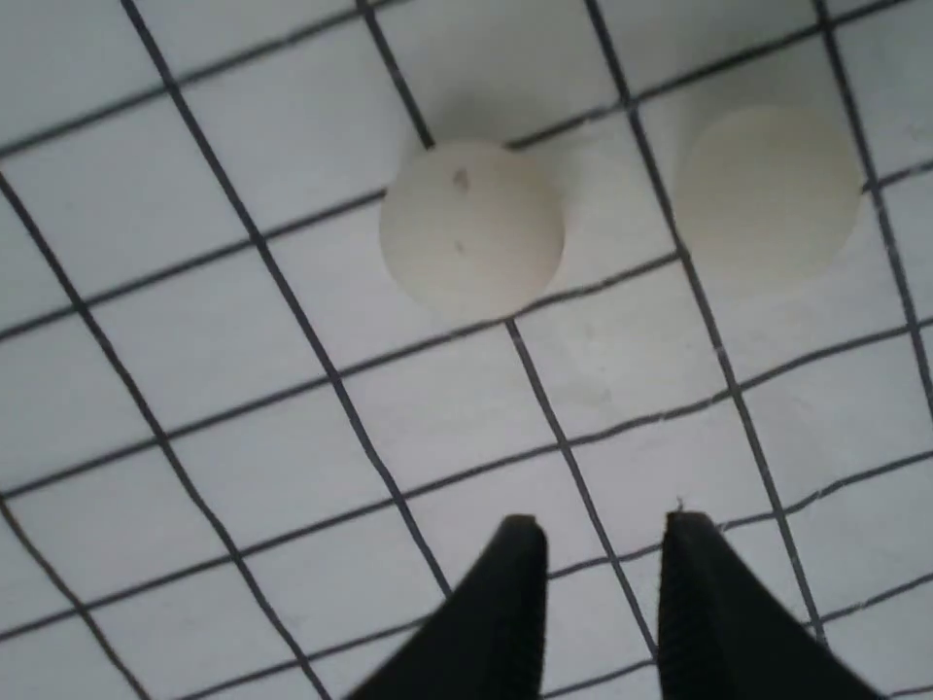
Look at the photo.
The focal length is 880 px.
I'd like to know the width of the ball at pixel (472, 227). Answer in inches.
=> around 1.6 in
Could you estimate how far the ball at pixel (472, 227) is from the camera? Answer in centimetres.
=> around 19.5 cm
